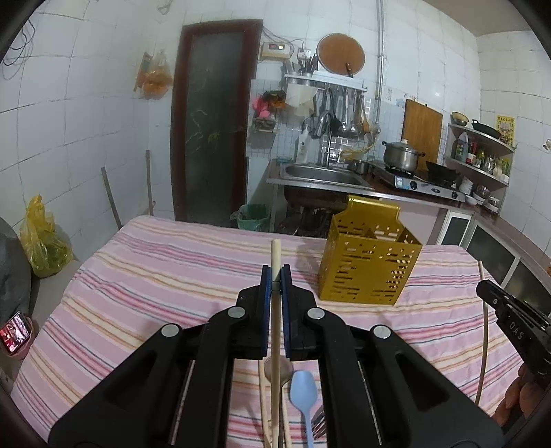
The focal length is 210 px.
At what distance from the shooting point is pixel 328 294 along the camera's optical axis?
0.335 m

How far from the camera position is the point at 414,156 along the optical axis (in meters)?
1.086

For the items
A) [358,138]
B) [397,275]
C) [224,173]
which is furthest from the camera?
[224,173]

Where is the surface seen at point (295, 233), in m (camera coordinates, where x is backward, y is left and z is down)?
(-1.476, -0.138, 0.098)

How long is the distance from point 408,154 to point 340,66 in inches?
31.49

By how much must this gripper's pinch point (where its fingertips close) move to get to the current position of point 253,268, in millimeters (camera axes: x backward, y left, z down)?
(-263, 42, 57)

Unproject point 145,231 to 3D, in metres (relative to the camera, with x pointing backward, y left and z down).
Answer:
(-0.453, 0.318, 0.028)

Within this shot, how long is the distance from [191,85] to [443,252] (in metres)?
1.806

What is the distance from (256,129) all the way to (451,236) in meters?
1.573

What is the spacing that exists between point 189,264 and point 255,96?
1359 millimetres

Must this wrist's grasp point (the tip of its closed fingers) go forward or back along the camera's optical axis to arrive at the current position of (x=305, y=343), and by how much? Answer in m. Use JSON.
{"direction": "back", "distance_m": 0.070}

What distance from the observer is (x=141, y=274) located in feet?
1.067

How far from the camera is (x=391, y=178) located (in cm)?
111.1

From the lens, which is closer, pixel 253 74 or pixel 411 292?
pixel 411 292

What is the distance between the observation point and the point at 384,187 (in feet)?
3.694

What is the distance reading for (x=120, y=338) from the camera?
20.2 cm

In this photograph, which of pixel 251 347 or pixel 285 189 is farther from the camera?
pixel 285 189

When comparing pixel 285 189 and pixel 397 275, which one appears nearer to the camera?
pixel 397 275

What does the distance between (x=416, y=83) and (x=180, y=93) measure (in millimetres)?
1928

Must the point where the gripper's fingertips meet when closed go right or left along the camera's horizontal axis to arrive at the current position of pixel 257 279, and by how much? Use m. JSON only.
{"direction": "left", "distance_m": 0.033}

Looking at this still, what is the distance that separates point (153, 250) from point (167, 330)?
1.329ft

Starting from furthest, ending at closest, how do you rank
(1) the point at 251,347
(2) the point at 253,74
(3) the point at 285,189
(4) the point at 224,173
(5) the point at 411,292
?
(4) the point at 224,173, (2) the point at 253,74, (3) the point at 285,189, (5) the point at 411,292, (1) the point at 251,347

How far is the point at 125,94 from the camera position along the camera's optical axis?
3.343 ft

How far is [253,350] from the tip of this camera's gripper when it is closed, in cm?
7.4

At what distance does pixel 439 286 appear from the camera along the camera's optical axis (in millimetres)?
359

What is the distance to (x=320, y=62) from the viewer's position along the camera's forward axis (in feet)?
3.948

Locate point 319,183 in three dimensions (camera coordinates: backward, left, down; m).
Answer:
(-1.024, -0.216, -0.178)
